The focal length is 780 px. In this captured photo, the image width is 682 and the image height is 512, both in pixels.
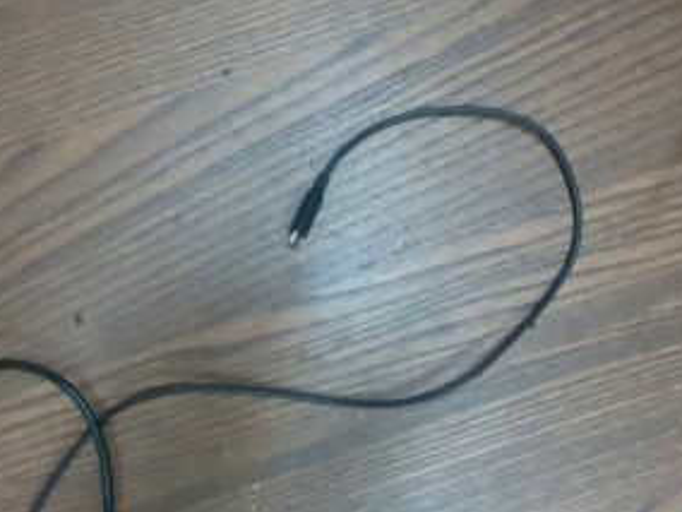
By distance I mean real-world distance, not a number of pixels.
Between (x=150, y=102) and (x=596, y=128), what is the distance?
237 millimetres

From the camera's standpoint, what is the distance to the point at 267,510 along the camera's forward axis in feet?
1.305

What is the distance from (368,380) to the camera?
40.5cm

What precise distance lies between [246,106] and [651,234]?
0.226 m

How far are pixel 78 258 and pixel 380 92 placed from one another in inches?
7.04

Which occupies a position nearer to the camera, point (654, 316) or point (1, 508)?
point (1, 508)

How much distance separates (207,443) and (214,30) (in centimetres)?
21.4

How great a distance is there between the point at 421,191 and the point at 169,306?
144mm

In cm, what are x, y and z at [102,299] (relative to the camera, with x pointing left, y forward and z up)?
(12.2, 39.8, -2.2)

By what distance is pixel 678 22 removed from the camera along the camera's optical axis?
0.426m

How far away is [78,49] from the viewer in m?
0.403

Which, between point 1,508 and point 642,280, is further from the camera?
point 642,280

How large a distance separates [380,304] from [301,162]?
0.277ft

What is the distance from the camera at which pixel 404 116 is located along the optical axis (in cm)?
41.2

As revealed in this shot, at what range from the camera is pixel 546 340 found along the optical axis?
0.412m

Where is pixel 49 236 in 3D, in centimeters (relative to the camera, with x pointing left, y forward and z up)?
(14.9, 39.7, 1.0)

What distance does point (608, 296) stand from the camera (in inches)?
16.36

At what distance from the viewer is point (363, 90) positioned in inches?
16.23

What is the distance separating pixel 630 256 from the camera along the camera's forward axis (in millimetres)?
418

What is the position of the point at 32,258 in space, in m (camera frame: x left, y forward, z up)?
(0.157, 0.396, -0.001)
